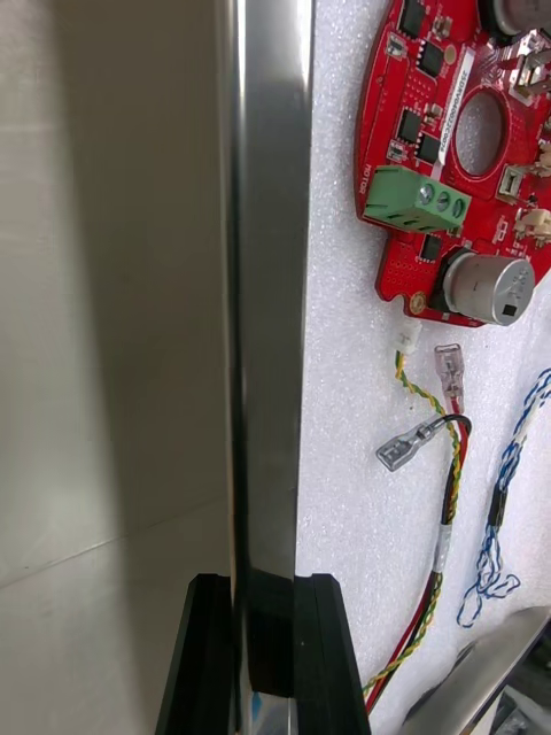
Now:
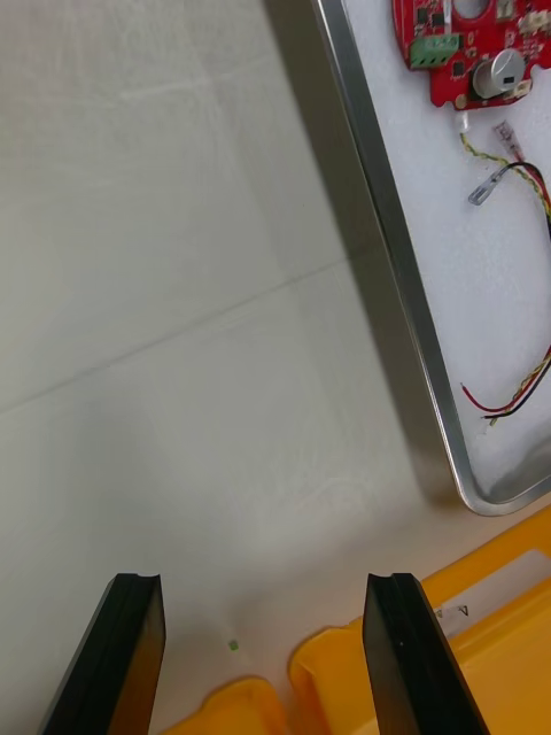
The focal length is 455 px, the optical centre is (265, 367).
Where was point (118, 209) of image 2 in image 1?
out of view
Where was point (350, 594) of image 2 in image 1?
out of view
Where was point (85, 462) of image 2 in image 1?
out of view
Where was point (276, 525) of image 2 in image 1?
out of view
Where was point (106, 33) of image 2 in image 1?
out of view
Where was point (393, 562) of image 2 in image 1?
out of view
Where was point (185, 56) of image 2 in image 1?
out of view
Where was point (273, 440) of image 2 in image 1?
out of view
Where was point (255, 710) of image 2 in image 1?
out of view
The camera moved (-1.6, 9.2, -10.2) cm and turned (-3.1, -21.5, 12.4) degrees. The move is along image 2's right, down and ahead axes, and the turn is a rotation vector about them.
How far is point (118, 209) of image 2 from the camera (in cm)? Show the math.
In image 1: out of view, so can't triangulate
Depth ≈ 18.5 cm
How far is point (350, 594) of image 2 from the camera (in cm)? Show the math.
In image 1: out of view, so can't triangulate
Depth ≈ 29.1 cm
